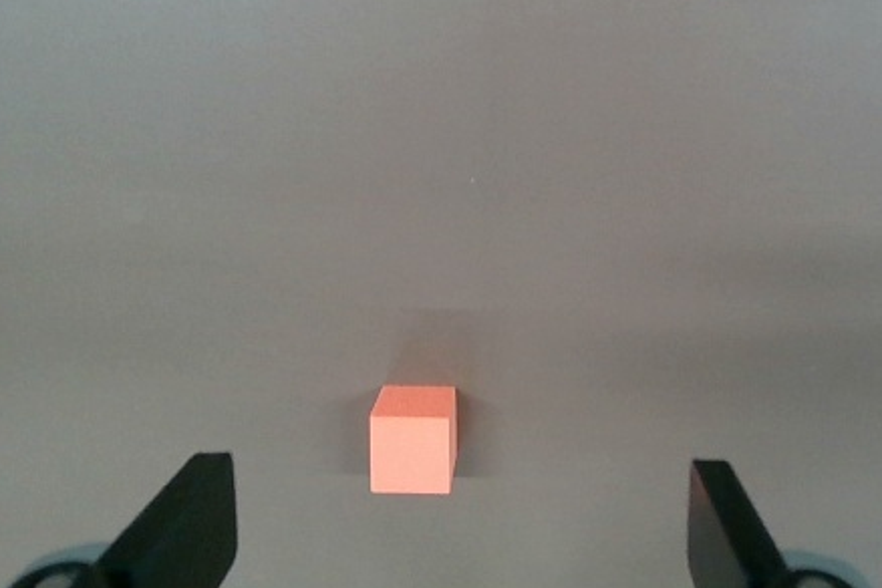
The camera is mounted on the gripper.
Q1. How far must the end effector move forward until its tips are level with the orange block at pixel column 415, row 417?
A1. 16.1 in

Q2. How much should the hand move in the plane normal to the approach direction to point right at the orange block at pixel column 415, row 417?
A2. 2.5 in to the left, then 6.3 in down

